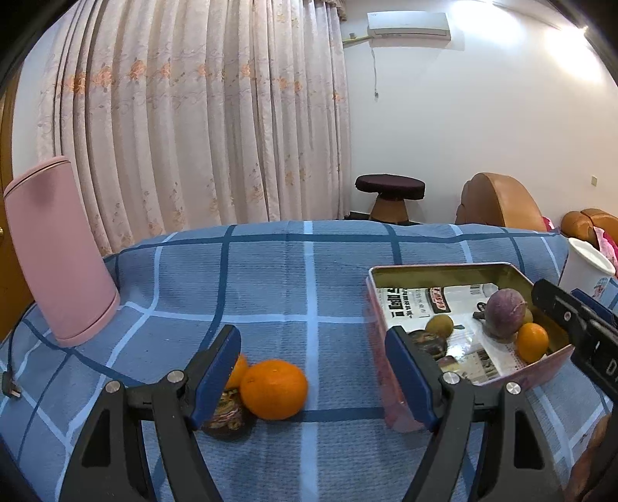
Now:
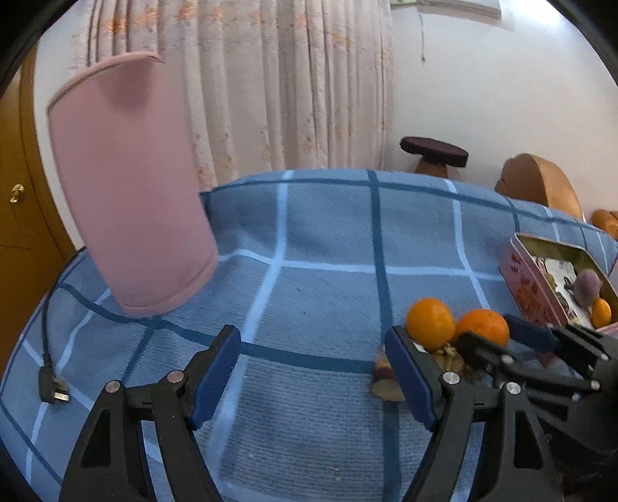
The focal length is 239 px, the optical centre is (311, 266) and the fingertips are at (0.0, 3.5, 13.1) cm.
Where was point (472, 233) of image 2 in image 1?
[329, 274]
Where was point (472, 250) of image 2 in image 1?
[327, 292]
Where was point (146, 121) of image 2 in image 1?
[52, 214]
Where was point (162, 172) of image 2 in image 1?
[66, 248]
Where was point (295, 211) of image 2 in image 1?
[164, 269]
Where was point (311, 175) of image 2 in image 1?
[182, 237]
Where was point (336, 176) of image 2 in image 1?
[199, 235]
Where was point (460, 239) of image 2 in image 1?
[312, 282]
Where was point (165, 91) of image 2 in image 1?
[65, 188]
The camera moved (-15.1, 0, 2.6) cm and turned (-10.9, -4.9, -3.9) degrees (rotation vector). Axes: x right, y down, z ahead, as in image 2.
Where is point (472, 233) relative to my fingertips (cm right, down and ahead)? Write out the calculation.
In image 1: (329, 274)
Lens distortion: too large to triangulate
Estimated depth ≈ 23.6 cm
Right of the camera ≈ 19.4 cm
Down from the camera ≈ -3.9 cm
Offset = (right, down, depth) - fingertips = (19.4, -3.9, 23.6) - (0.0, 3.5, 13.1) = (19.4, -7.4, 10.5) cm
Between the fingers? no
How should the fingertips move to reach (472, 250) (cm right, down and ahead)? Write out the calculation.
In image 1: (327, 292)
Lens distortion: too large to triangulate
Estimated depth ≈ 23.4 cm
Right of the camera ≈ 19.0 cm
Down from the camera ≈ -1.8 cm
Offset = (right, down, depth) - fingertips = (19.0, -1.8, 23.4) - (0.0, 3.5, 13.1) = (19.0, -5.3, 10.3) cm
Between the fingers? no
